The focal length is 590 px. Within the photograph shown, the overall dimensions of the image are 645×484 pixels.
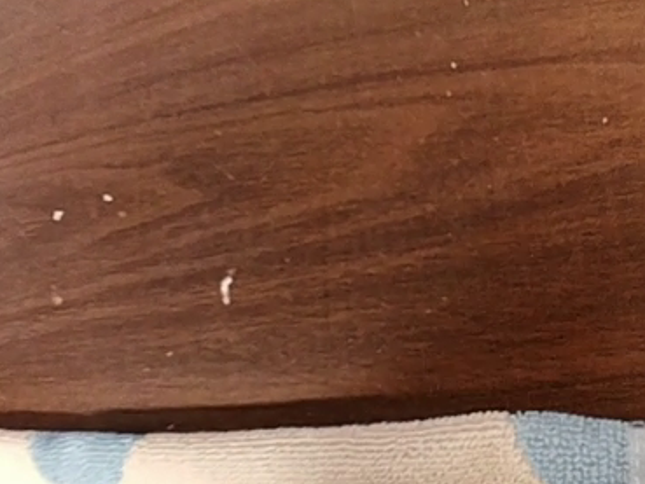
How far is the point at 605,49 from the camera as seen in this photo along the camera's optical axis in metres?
0.116

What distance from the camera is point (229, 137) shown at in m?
0.150

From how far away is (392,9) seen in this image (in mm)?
137

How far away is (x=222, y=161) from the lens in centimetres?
15.0

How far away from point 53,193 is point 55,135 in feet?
0.063

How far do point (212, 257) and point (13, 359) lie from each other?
85mm

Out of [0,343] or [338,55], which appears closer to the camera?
[338,55]

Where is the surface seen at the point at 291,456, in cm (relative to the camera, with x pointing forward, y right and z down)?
(12.3, -0.7, 4.7)

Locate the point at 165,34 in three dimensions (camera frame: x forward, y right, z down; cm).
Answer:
(16.3, -4.6, -6.1)

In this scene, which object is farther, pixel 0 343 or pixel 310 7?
pixel 0 343

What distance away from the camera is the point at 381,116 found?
13.5 cm

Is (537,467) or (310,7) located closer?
(537,467)

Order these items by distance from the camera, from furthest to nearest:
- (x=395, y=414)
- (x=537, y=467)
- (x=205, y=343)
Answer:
(x=205, y=343)
(x=395, y=414)
(x=537, y=467)

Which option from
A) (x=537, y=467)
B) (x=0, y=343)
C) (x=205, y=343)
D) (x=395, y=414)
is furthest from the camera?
(x=0, y=343)

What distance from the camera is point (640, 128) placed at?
0.367ft

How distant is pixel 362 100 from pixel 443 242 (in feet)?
0.127

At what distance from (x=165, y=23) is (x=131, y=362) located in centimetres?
9.8

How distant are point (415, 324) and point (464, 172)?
0.035 metres

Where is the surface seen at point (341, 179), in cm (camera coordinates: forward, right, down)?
(13.7, 0.4, -1.5)

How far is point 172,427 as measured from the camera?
0.147 meters

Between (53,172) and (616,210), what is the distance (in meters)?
0.159

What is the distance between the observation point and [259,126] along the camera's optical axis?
0.481 ft

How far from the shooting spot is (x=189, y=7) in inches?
6.34
